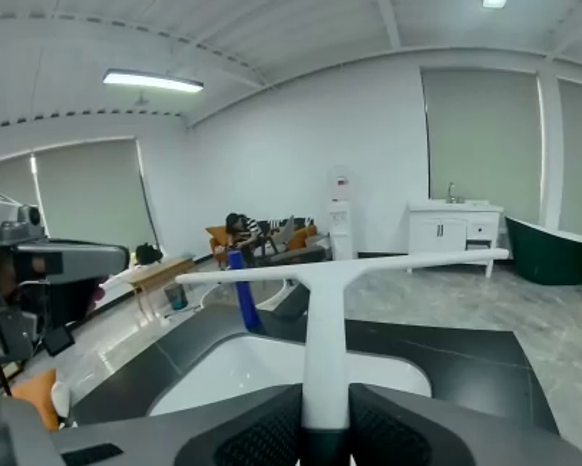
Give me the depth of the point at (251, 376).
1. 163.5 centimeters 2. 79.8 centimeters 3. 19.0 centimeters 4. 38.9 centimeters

4. 38.9 centimeters

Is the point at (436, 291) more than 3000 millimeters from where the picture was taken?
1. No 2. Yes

1. No

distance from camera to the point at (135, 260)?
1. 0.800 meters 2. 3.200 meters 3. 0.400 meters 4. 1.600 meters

2. 3.200 meters

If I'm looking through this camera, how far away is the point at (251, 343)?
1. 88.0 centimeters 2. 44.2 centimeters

2. 44.2 centimeters

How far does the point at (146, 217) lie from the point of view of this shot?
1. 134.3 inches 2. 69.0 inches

1. 134.3 inches

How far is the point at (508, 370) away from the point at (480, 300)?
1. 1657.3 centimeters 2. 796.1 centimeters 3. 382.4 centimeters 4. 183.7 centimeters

4. 183.7 centimeters

